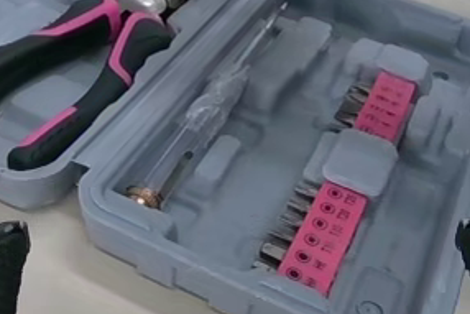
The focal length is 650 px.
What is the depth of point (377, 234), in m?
0.215
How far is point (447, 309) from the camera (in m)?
0.182
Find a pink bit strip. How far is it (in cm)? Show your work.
Pixel: (316, 253)
Opposite edges: (301, 225), (347, 247)
Size in pixels = sqrt((347 - 301)**2 + (247 - 225)**2) = 51 px
Actual size ~ 1.6 cm
Depth = focal length * actual size / size in pixels = 650 * 1.6 / 51 = 20.4 cm
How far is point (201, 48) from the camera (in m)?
0.270
